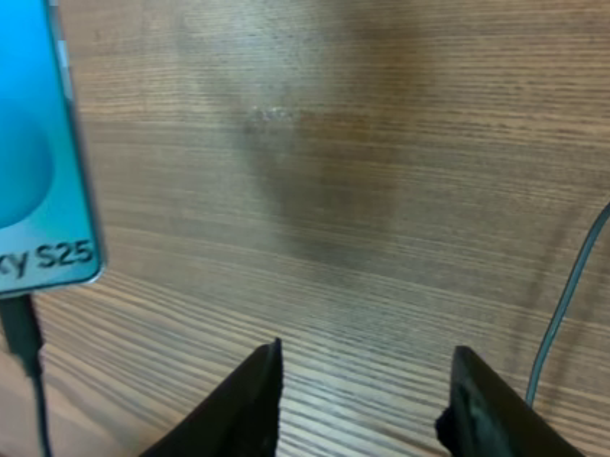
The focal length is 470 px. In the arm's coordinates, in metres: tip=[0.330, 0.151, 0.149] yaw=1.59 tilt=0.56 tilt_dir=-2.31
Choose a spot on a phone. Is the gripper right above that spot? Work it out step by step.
Phone: at (2, 216)
Where the gripper would land: (496, 249)
Gap right in the image ≈ -0.148 m
Gap up in the image ≈ 0.022 m
Image right, in the arm's axes = (cos(yaw), sin(yaw)) = (cos(1.59), sin(1.59)) = (-0.019, 1.000)
Image up, in the arm's axes = (-sin(yaw), cos(yaw)) = (-1.000, -0.019)
Move = gap right * image right + gap up * image up = -0.148 * (-0.019, 1.000) + 0.022 * (-1.000, -0.019) = (-0.019, -0.148) m
New position = tip + move = (0.330, 0.151) + (-0.019, -0.148) = (0.311, 0.003) m
Length of the move = sqrt((-0.019)^2 + (-0.148)^2) = 0.149 m
Lined up (within 0.02 m)? 0.149 >= 0.02, so no
